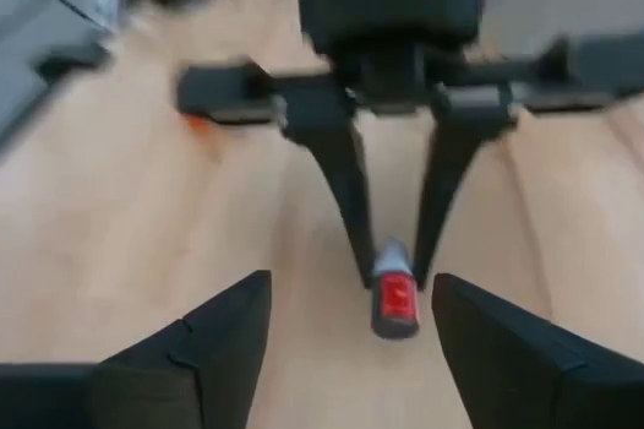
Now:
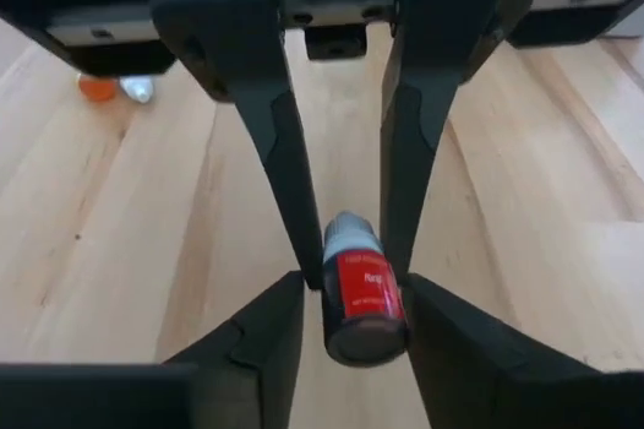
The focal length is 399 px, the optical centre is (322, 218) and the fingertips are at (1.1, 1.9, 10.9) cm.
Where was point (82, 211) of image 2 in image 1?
[185, 225]
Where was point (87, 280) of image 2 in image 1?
[189, 281]
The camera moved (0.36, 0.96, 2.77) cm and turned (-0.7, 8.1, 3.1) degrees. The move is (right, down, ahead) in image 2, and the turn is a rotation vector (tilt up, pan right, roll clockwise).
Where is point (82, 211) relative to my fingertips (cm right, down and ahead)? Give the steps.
Same point in image 1: (185, 225)
Lens distortion: small
Corrected for the turn = (185, 225) rotated by (0.7, -8.1, -3.1) degrees = (119, 230)
Shift in x = 119 - 82 = 37 px
Pixels from centre = 119 - 322 = -203 px
Depth = (focal length * move right - pixels from centre * move ahead) / shift = (399 * 0.36 - (-203) * 2.77) / 37 = (143.64 - (-562.31)) / 37 = 705.95 / 37 = 19.1 cm
Right of the camera = (x - centre x) * depth / focal length = (82 - 322) * 19.1 / 399 = -11.5 cm
Down from the camera = (y - centre y) * depth / focal length = (211 - 218) * 19.1 / 399 = -0.3 cm
From the fingertips = (right, down, depth) - fingertips = (-11.5, -0.3, 19.1) - (1.1, 1.9, 10.9) = (-12.6, -2.2, 8.2) cm
Between the fingers? no
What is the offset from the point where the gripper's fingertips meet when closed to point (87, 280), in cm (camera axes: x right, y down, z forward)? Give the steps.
Same point in image 1: (189, 281)
Lens distortion: small
Corrected for the turn = (189, 281) rotated by (0.7, -8.1, -3.1) degrees = (127, 289)
Shift in x = 127 - 87 = 40 px
Pixels from centre = 127 - 322 = -195 px
Depth = (focal length * move right - pixels from centre * move ahead) / shift = (399 * 0.36 - (-195) * 2.77) / 40 = (143.64 - (-540.15)) / 40 = 683.79 / 40 = 17.1 cm
Right of the camera = (x - centre x) * depth / focal length = (87 - 322) * 17.1 / 399 = -10.1 cm
Down from the camera = (y - centre y) * depth / focal length = (280 - 218) * 17.1 / 399 = 2.7 cm
From the fingertips = (right, down, depth) - fingertips = (-10.1, 2.7, 17.1) - (1.1, 1.9, 10.9) = (-11.2, 0.8, 6.2) cm
Between the fingers? no
